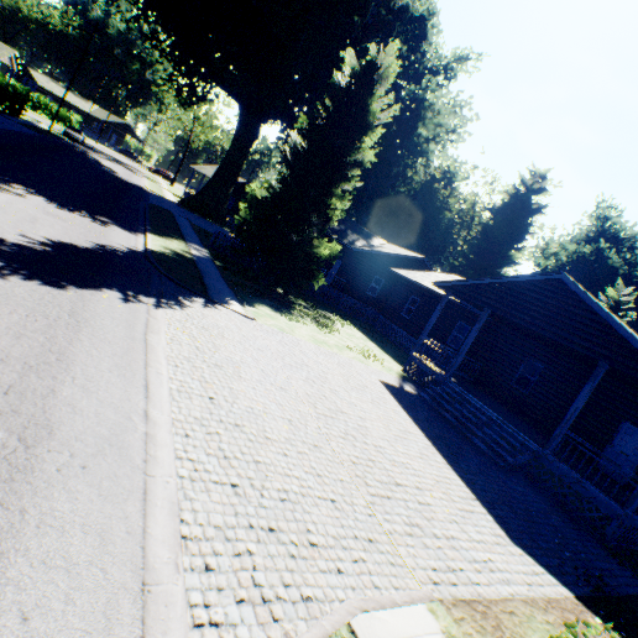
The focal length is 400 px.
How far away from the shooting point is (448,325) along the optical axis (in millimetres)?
24434

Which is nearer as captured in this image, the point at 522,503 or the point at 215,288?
the point at 522,503

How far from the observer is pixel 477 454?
499 inches

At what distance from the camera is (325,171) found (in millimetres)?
18573

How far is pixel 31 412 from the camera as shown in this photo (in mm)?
4759

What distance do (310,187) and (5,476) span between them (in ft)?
59.2

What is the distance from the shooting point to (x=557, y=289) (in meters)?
14.3

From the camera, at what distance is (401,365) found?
20.9 metres

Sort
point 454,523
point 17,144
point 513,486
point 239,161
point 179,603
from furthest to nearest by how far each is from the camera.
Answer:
point 239,161 → point 17,144 → point 513,486 → point 454,523 → point 179,603

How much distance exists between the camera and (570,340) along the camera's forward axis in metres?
13.3

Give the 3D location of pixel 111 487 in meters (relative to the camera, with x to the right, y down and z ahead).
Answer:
(-2.18, 1.77, 4.34)

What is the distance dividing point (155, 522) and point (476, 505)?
7.30m

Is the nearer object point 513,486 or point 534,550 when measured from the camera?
point 534,550

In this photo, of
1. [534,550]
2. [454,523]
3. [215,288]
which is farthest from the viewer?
[215,288]

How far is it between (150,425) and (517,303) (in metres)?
14.3

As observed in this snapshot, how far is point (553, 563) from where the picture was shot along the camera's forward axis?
8154 millimetres

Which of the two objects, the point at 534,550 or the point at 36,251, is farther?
the point at 36,251

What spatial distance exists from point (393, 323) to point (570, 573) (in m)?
21.1

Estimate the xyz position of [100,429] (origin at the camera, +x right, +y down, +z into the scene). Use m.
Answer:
(-2.69, 1.36, 5.06)

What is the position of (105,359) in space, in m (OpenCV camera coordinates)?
(-3.48, 0.64, 6.64)

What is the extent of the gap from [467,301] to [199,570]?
55.0ft

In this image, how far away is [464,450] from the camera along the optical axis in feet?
40.3

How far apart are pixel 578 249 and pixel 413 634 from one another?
2481 inches
